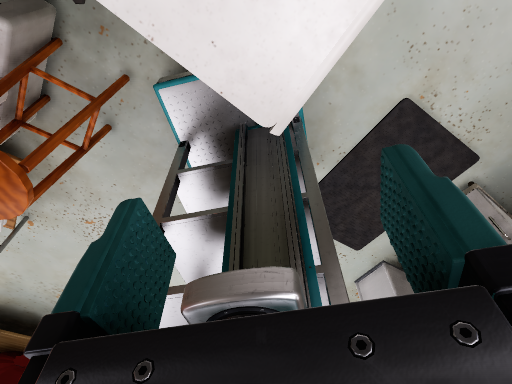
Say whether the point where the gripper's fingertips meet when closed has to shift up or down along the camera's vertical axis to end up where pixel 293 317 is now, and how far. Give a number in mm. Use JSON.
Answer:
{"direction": "down", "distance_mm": 19}

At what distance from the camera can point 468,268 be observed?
71mm

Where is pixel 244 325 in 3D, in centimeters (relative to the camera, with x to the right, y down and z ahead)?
(-0.2, 2.8, 6.5)

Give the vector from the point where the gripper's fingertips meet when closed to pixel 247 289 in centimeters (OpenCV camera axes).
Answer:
(-1.5, 12.0, 27.3)

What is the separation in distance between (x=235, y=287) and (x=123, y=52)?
119.8cm

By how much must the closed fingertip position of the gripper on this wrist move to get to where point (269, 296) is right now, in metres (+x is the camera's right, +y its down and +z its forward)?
(0.014, 0.127, 0.265)

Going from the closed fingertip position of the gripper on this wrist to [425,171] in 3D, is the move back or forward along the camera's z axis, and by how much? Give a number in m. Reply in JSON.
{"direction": "back", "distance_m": 0.034}

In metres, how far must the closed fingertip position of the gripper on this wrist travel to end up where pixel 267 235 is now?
0.677

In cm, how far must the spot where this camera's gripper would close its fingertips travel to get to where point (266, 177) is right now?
86.6

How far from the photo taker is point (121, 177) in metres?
1.639

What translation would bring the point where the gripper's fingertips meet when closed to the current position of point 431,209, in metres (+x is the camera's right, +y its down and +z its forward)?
(0.045, -0.002, -0.046)

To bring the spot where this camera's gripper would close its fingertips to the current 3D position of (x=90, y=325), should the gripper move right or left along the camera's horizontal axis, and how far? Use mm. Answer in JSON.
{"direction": "left", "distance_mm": 51}

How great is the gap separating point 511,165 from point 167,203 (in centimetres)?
172.6

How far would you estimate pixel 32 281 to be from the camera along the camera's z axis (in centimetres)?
221.1

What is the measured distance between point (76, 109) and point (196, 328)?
5.267 feet

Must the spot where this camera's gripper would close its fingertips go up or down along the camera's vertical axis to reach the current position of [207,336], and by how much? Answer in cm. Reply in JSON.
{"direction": "down", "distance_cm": 2.3}

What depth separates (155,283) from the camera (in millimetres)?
124

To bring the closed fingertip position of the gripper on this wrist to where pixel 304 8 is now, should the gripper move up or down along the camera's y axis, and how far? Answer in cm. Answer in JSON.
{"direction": "up", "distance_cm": 29.0}

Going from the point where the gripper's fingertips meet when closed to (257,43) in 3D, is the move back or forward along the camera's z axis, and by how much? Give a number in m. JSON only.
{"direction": "forward", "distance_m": 0.376}

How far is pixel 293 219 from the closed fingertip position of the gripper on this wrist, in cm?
65.2
